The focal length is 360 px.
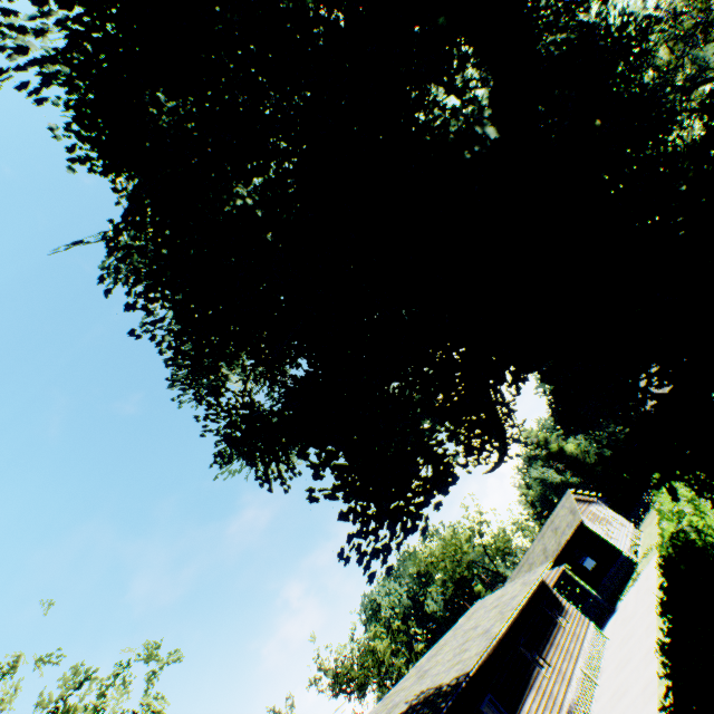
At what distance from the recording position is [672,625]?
23.2 ft

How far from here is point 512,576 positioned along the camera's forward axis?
3731 centimetres

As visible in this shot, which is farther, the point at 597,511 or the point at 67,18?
the point at 597,511

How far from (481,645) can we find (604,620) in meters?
17.2

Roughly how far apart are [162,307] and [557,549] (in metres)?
35.3

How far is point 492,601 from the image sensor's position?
78.0ft

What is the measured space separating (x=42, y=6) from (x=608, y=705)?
30524mm

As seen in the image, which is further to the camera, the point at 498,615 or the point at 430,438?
the point at 498,615

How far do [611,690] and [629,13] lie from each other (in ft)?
92.7

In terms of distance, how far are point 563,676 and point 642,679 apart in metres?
4.98

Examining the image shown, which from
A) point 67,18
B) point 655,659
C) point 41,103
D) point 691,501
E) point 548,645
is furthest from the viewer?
point 548,645

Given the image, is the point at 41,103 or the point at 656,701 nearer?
the point at 41,103

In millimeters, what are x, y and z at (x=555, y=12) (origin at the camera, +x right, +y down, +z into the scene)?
(6453, -11215, 11633)

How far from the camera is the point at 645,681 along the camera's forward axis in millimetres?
13516

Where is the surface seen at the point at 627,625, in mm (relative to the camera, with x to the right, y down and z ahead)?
(15263, 15137, 20141)

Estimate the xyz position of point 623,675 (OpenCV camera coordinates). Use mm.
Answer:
(11884, 14226, 15945)

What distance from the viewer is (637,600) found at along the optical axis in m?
21.5

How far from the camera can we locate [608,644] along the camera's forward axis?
21.2 meters

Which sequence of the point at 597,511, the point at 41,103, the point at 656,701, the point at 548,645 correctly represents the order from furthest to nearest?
the point at 597,511 → the point at 548,645 → the point at 656,701 → the point at 41,103

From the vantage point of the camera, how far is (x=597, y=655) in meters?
21.9

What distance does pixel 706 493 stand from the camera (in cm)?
1862

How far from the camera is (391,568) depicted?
436 inches

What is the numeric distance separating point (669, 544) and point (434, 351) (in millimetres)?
9197
